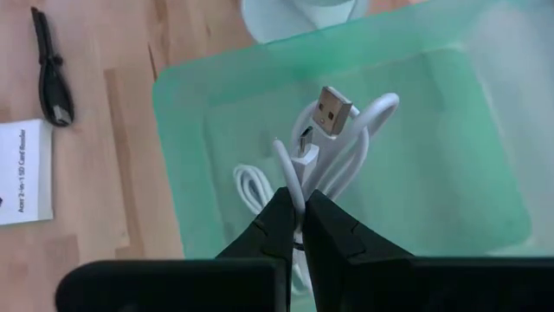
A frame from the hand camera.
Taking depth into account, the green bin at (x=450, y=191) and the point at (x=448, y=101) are 2.9 in apart.
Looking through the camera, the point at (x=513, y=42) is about 9.2 in away.
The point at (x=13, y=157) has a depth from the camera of 8.9 in.
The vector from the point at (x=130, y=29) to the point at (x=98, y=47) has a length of 1.3 in.
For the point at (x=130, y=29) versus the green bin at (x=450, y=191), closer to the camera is the green bin at (x=450, y=191).
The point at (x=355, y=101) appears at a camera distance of 9.2 in.
